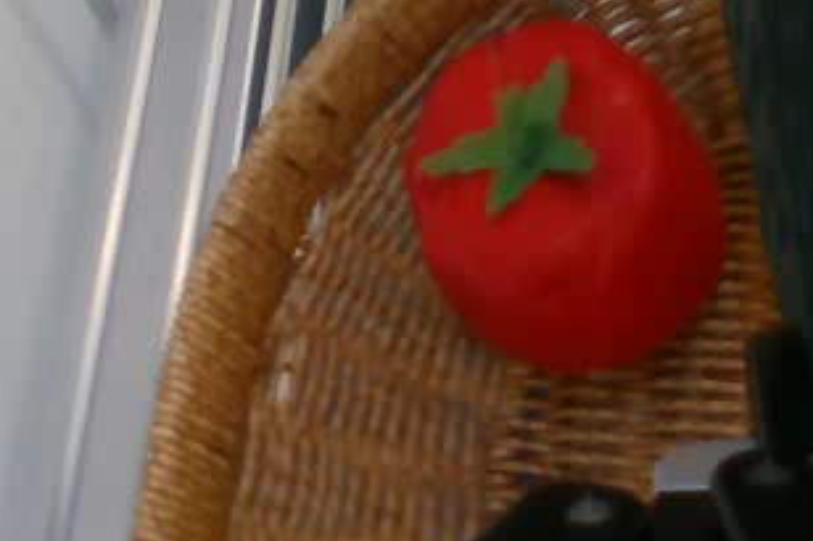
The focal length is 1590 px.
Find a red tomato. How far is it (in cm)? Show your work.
Position in the image: (560, 191)
Edges: (464, 54), (659, 346)
Size in pixels = √((659 - 464)² + (346 - 54)²) = 351 px
Actual size ≈ 8.1 cm
Distance = focal length × actual size / size in pixels = 1590 × 8.1 / 351 = 36.7 cm
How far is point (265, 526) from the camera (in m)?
0.365
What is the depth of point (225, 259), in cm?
37.2
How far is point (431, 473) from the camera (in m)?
0.386
